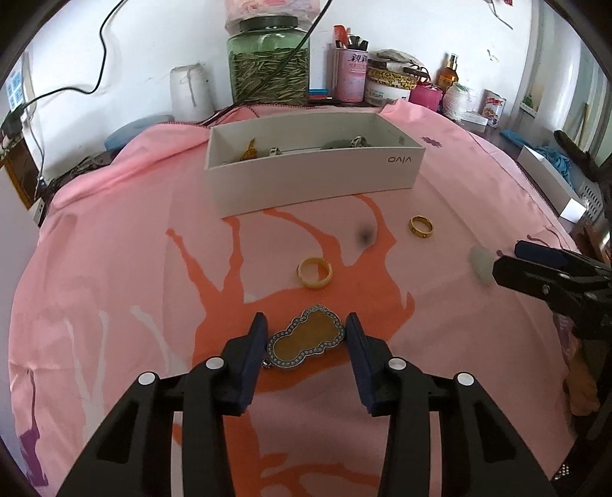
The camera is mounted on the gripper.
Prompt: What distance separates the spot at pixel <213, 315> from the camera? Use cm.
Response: 12.9 cm

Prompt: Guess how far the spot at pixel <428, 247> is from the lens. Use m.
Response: 0.165 m

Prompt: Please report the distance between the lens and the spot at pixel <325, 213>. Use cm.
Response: 18.3 cm

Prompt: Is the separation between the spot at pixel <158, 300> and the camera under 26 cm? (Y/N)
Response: Y

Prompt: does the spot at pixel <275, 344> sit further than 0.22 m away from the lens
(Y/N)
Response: N

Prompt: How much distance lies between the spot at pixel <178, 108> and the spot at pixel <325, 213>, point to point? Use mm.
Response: 338 mm

